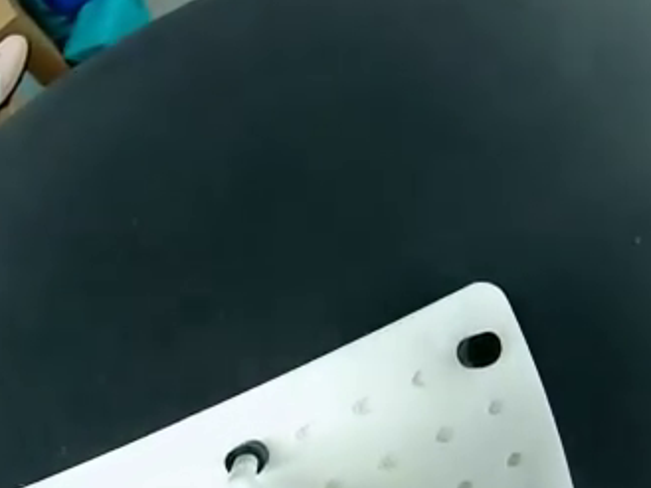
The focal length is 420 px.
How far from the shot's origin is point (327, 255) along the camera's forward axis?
5.74 inches

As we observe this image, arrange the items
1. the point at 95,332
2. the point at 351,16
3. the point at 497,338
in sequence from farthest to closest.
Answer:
1. the point at 351,16
2. the point at 95,332
3. the point at 497,338

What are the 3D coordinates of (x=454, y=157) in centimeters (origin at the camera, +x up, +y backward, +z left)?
(3.6, -15.8, -5.1)

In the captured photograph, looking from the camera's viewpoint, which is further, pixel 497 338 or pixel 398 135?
pixel 398 135

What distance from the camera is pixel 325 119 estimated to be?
16.3cm

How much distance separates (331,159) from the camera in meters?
0.158

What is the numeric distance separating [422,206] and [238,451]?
0.346 ft

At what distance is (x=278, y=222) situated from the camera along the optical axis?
0.150 meters

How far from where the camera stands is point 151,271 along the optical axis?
146 mm

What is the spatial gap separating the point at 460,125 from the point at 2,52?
675mm

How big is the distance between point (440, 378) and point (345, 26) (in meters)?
0.158

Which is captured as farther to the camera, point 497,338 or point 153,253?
point 153,253

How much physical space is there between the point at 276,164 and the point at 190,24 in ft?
0.329

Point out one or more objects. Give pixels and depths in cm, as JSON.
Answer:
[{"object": "plate", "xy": [402, 447], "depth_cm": 11.9}]

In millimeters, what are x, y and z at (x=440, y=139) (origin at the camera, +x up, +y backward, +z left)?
(43, -160, -46)

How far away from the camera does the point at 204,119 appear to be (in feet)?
0.543

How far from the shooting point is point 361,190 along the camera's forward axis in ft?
0.503

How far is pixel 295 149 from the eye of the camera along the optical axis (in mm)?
159
